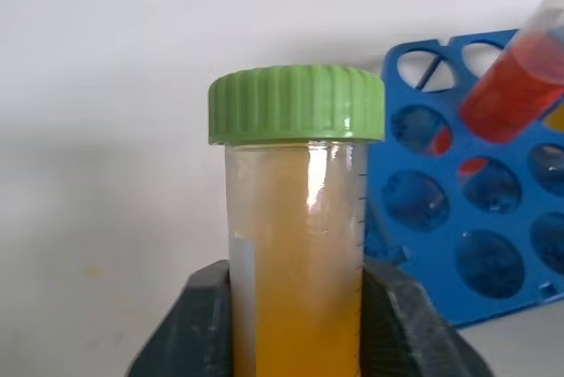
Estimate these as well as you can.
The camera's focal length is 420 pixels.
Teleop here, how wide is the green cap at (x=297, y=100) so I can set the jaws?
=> 0.5 in
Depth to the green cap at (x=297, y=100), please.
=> 2.8 in
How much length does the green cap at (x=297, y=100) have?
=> 1.3 in
